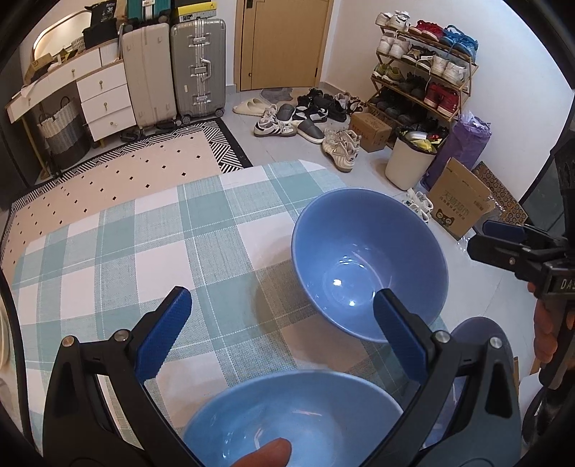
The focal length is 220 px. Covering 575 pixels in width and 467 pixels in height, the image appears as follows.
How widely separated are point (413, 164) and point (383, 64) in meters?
0.977

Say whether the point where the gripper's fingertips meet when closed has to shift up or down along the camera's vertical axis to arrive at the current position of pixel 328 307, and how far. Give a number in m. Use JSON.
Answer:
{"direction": "down", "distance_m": 0.066}

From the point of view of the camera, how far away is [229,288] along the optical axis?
0.282m

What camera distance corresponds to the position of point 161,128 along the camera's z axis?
4.794 ft

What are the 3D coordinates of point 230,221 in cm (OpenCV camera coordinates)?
(-8.2, -0.6, 35.2)

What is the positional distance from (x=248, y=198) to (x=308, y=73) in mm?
2694

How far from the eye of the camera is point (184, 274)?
0.932 ft

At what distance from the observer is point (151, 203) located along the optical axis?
356mm

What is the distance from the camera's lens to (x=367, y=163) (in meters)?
1.462

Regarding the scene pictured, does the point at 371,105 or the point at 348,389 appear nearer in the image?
the point at 348,389

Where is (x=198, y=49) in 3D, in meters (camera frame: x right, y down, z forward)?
(-0.566, -1.206, 1.074)

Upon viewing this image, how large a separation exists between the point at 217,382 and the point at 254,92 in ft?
8.579

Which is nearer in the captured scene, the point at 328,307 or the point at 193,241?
the point at 328,307

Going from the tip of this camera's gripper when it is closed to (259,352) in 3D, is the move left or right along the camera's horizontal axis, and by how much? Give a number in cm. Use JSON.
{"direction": "left", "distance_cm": 2.6}

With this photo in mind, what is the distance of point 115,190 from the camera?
104.6 centimetres

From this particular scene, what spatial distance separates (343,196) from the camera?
0.872ft

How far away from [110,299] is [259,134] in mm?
1470

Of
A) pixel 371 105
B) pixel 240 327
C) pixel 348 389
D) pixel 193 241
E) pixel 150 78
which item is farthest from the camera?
pixel 371 105

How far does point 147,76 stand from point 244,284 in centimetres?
160.0

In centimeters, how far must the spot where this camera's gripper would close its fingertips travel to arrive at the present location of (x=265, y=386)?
9.3

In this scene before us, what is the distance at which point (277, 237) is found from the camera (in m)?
0.343

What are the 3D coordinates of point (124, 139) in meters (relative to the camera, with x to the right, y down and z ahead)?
(-1.247, -0.680, 1.326)

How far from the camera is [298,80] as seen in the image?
2318 mm

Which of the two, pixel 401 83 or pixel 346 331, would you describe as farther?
pixel 401 83

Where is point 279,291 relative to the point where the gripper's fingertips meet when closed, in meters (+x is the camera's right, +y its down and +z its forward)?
(-0.003, 0.054, 0.157)

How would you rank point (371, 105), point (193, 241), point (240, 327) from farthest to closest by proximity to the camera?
point (371, 105)
point (193, 241)
point (240, 327)

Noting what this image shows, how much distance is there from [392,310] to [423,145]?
1.383 m
